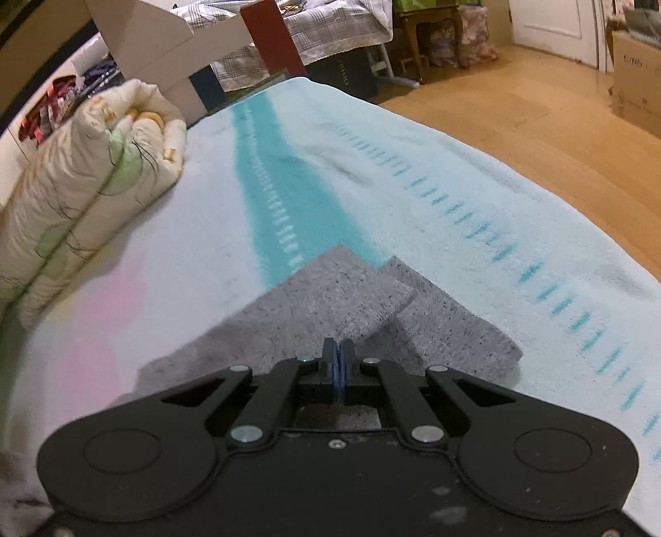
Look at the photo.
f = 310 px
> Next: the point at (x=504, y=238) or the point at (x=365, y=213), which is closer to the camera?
the point at (x=504, y=238)
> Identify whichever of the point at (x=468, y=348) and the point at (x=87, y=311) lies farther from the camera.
the point at (x=87, y=311)
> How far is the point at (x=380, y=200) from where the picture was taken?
33.0 cm
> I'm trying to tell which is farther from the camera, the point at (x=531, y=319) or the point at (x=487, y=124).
the point at (x=487, y=124)
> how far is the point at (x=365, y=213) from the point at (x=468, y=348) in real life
18.7 cm
